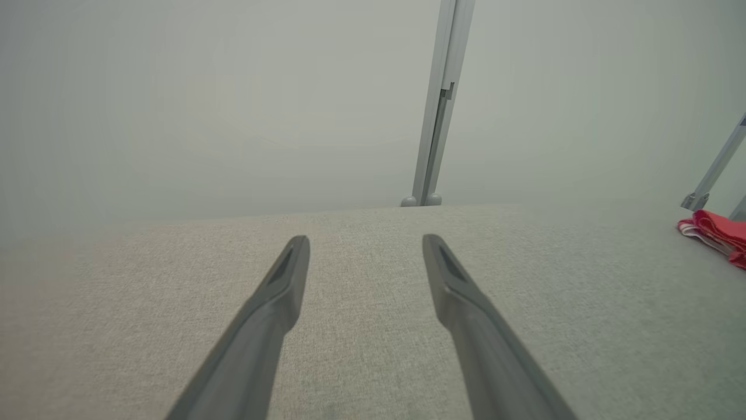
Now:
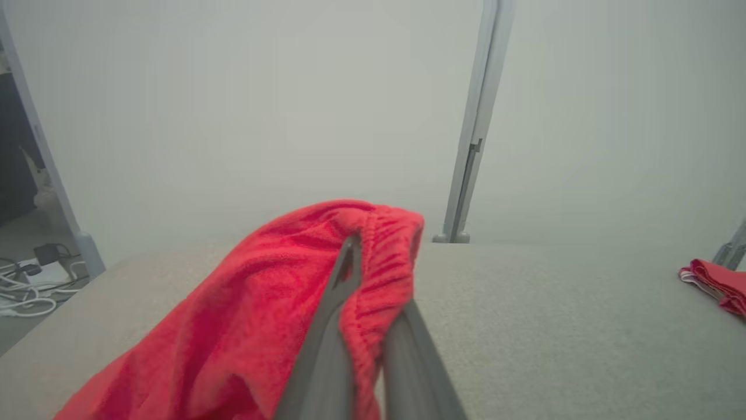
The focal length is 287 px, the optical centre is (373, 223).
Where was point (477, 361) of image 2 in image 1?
hidden
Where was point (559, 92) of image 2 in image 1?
[539, 25]
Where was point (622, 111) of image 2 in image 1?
[604, 51]
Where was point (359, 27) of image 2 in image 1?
out of view
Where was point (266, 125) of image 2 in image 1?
[181, 66]
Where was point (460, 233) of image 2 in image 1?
[431, 195]
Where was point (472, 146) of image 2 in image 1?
[443, 91]
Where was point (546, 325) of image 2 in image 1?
[557, 305]
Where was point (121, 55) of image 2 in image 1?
out of view
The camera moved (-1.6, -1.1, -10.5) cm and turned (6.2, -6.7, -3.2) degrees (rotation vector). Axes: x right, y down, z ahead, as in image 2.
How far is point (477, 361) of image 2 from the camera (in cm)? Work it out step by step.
In image 1: hidden, so can't triangulate
Depth ~ 27.2 cm
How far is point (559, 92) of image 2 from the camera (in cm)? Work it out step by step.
In image 1: (539, 25)
Lens distortion: too large to triangulate
Depth ~ 67.1 cm
